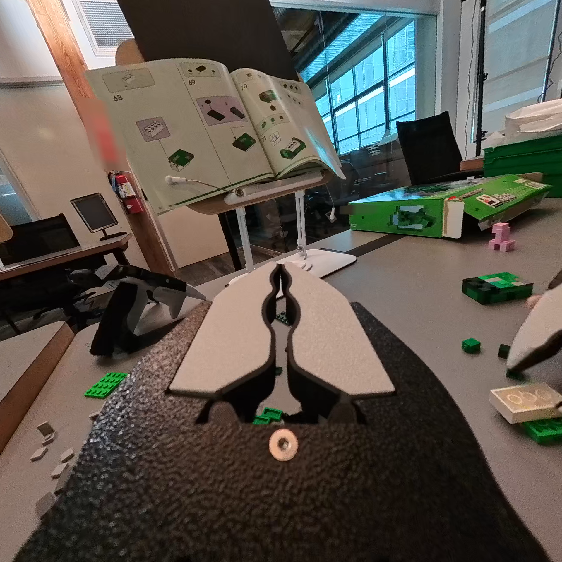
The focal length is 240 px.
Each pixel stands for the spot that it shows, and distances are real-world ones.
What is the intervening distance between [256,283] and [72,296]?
2.099 metres

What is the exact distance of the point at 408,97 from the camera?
4.036m

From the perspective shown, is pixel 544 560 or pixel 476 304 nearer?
pixel 544 560

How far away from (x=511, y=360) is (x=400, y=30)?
18.260 ft

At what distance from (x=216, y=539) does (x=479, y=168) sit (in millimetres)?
1136

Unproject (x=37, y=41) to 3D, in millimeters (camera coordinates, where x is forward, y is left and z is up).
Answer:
(2409, 2487, 2445)

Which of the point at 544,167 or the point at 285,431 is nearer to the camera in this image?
the point at 285,431

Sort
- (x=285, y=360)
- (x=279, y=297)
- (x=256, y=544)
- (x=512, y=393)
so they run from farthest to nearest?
(x=279, y=297) → (x=285, y=360) → (x=512, y=393) → (x=256, y=544)

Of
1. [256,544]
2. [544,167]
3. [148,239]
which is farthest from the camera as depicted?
[148,239]

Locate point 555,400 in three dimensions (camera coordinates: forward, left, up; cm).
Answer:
(13.7, -16.0, -6.9)

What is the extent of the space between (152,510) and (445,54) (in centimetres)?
497.5

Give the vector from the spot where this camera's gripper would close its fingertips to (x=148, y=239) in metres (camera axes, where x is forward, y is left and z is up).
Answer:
(2.002, 1.203, 0.365)

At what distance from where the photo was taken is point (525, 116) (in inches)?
20.27

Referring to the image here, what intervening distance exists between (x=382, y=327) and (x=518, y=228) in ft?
1.726

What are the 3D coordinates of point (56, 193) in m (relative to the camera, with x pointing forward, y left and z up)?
(2.782, 2.651, 1.027)

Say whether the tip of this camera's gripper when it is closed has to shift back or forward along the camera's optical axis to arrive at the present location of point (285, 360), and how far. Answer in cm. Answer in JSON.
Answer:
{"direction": "forward", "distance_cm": 9.8}

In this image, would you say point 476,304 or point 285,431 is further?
point 476,304

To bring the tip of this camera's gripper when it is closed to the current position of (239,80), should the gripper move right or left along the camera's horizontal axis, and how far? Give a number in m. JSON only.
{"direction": "left", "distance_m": 0.065}

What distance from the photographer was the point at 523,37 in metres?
2.788

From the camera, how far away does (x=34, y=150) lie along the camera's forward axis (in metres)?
2.614

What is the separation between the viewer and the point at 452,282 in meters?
0.307

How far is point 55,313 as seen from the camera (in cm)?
253.0

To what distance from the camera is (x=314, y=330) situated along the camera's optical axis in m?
0.083

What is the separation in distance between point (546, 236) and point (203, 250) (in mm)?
3780

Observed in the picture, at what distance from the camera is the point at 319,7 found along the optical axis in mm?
2448

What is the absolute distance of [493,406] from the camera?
6.20 inches

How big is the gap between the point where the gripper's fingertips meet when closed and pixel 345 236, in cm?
52.1
